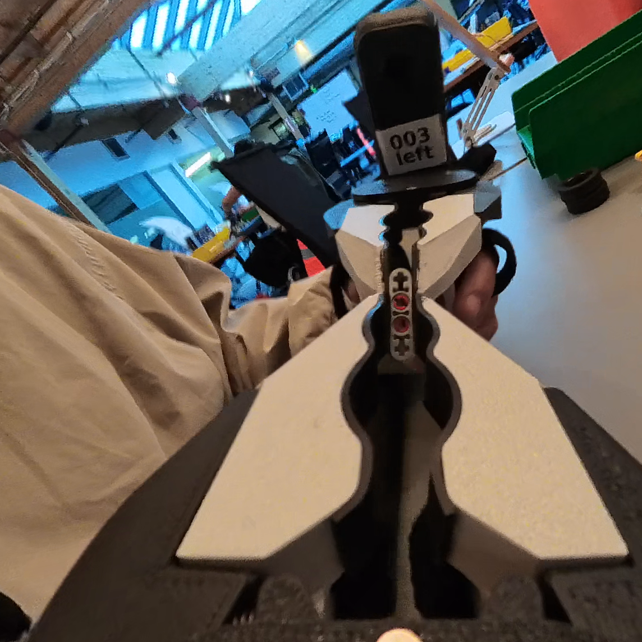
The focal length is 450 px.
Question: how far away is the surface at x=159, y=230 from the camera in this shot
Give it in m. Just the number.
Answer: 4.215

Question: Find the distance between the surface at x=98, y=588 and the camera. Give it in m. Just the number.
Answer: 0.065

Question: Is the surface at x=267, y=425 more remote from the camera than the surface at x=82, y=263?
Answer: no

